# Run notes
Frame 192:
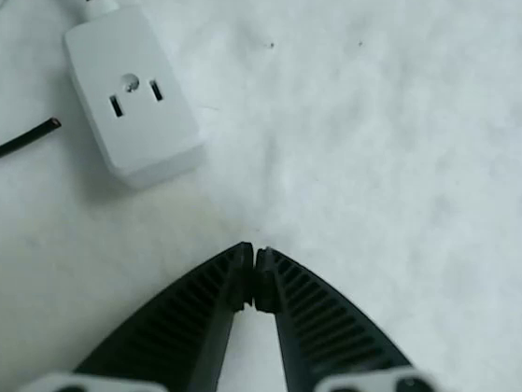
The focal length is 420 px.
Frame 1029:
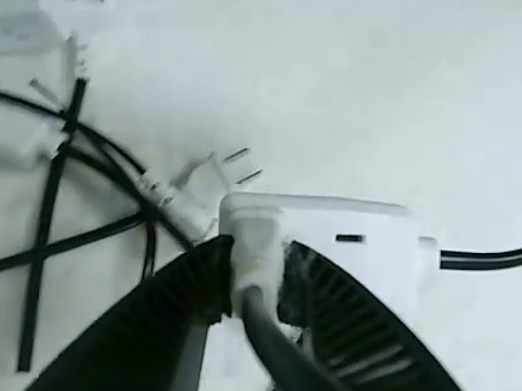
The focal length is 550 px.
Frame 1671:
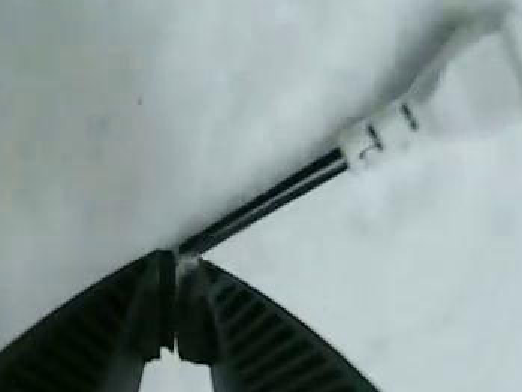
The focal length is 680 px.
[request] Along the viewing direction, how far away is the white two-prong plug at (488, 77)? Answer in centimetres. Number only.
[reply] 14.5
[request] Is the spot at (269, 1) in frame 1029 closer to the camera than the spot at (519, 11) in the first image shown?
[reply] No
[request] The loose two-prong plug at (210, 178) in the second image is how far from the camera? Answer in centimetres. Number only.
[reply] 26.4
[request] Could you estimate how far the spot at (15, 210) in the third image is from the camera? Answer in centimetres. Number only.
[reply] 13.8
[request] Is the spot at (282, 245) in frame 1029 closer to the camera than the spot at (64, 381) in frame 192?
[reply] No
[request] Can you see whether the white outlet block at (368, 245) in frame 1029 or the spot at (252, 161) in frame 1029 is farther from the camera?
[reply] spot at (252, 161) in frame 1029
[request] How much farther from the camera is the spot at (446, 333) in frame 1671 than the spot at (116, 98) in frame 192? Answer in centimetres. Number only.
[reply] 3.2
